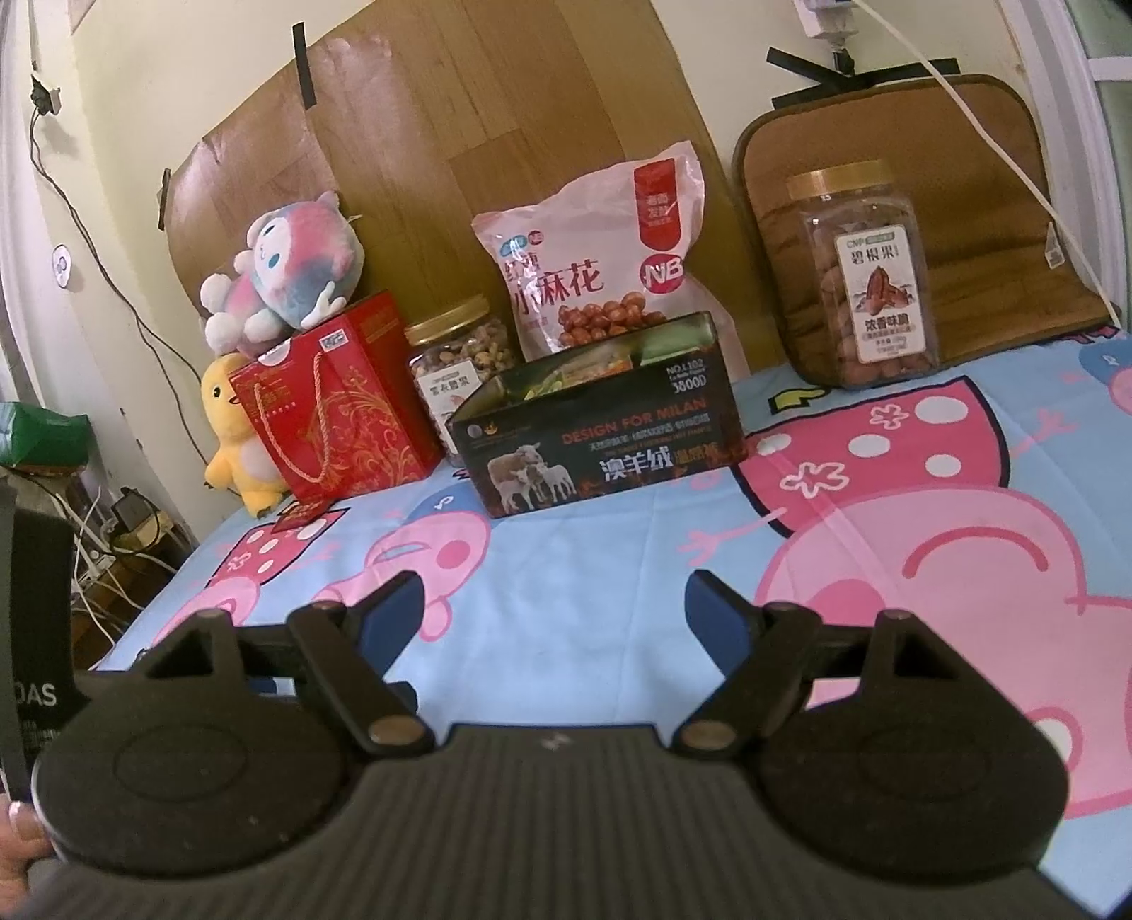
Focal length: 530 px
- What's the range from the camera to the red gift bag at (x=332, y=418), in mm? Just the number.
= 541
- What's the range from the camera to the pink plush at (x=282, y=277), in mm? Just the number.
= 487
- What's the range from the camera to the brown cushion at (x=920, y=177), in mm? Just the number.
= 370
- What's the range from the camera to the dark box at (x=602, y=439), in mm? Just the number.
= 361
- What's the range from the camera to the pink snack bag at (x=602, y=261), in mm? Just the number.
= 466
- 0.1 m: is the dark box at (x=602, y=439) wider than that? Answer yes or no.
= yes
